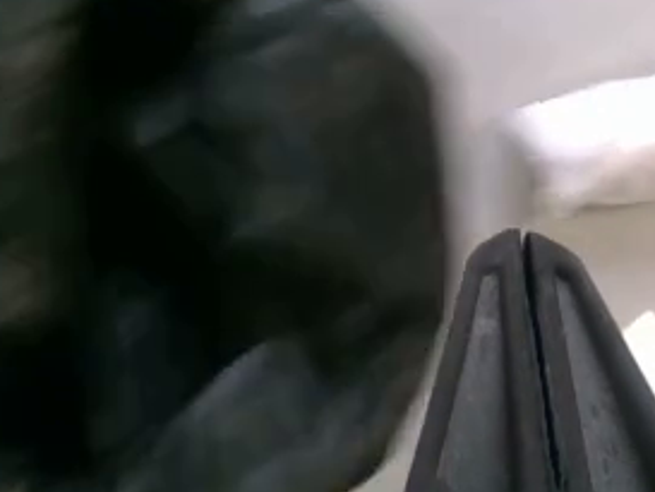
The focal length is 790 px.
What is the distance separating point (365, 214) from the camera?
292 millimetres

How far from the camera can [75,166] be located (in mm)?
297

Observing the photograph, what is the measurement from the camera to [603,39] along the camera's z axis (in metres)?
0.626

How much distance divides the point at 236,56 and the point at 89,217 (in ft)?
0.265

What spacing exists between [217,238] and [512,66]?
0.388 meters

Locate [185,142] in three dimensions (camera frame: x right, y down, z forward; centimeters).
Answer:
(-5.0, -3.8, 30.3)

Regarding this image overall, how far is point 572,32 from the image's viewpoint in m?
0.622

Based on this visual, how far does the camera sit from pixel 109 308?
31.3cm

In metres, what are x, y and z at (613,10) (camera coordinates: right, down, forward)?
(0.237, -0.196, 0.630)

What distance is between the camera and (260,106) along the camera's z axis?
285 millimetres

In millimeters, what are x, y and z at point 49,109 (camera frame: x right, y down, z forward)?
(-90, -45, 280)

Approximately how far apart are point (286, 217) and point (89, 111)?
82 millimetres

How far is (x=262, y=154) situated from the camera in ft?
0.933

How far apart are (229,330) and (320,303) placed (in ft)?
0.143

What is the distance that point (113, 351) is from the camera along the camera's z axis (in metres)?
0.310

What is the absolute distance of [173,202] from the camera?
0.309 metres
